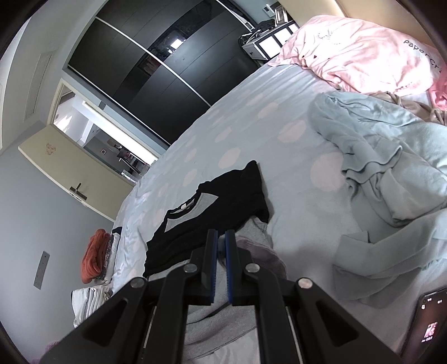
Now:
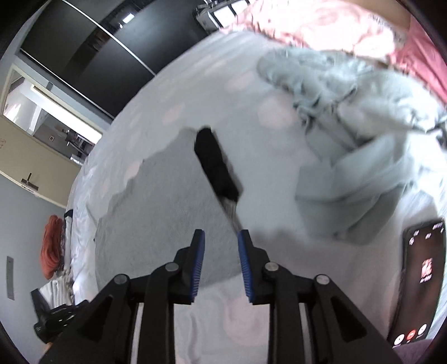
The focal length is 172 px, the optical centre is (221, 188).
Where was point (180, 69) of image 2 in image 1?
[234, 106]
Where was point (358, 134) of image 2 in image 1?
[395, 214]
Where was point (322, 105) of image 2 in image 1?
[368, 174]
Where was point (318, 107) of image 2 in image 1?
[364, 173]
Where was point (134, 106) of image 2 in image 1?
[189, 138]
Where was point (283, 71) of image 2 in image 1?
[333, 128]
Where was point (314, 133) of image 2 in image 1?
[358, 200]
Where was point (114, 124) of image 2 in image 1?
[169, 153]
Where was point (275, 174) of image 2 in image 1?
[320, 238]
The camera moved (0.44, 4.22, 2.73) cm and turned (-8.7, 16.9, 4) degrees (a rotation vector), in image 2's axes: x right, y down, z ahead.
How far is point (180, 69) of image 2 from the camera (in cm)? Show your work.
Match in image 1: (234, 106)
Lens distortion: too large to triangulate
Depth by eye ≈ 54.6 cm
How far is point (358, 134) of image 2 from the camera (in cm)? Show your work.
Match in image 1: (395, 214)
Lens distortion: too large to triangulate
Depth by eye ≈ 10.7 cm
